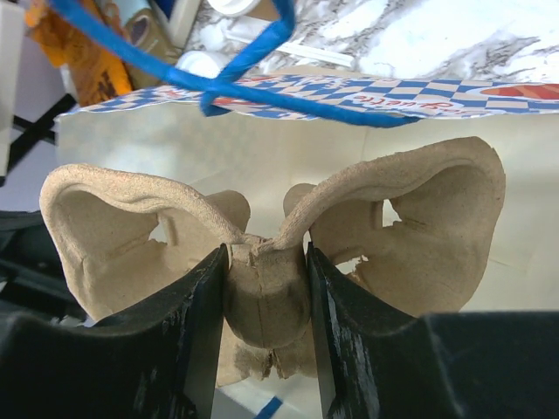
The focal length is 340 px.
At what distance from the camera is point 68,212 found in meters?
0.142

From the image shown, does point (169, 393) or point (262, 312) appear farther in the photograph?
point (262, 312)

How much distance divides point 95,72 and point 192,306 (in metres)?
0.583

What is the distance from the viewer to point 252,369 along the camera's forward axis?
5.66 inches

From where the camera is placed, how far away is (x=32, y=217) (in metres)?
0.215

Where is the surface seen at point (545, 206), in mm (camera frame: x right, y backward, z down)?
(240, -308, -4)

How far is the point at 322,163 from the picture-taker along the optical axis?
0.427 metres

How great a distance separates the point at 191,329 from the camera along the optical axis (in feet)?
0.288

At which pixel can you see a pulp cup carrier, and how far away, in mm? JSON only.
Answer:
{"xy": [266, 288], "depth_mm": 126}

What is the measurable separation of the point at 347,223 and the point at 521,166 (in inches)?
9.78

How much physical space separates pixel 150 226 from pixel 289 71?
32.1 centimetres

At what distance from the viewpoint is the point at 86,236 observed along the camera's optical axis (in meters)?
0.153

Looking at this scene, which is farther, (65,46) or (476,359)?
(65,46)

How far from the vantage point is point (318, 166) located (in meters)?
0.431

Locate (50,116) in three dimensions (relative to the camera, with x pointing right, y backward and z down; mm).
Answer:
(-423, -618, -173)

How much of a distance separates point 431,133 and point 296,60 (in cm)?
18.7

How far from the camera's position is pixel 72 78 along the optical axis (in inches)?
24.06

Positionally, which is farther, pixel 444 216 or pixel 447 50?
pixel 447 50
